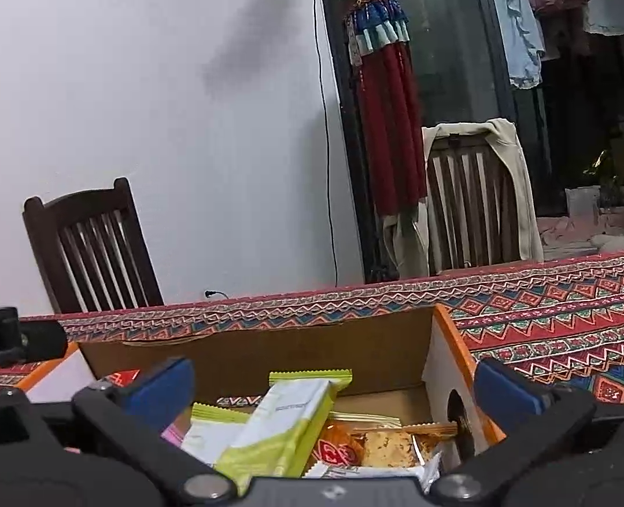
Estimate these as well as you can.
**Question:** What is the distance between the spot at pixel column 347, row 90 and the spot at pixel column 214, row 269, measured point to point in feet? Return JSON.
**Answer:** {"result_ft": 3.0}

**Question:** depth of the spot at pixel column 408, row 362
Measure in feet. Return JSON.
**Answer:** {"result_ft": 1.1}

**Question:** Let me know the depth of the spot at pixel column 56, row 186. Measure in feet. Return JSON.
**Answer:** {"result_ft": 3.0}

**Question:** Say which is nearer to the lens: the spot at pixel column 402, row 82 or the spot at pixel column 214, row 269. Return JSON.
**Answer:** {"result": "spot at pixel column 402, row 82"}

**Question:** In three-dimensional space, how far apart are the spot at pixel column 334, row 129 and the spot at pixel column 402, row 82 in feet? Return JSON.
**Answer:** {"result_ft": 1.7}

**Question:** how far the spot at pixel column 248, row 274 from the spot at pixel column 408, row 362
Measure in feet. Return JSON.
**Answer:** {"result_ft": 5.5}

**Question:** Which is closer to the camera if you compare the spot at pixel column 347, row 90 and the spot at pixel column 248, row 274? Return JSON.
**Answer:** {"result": "spot at pixel column 347, row 90"}

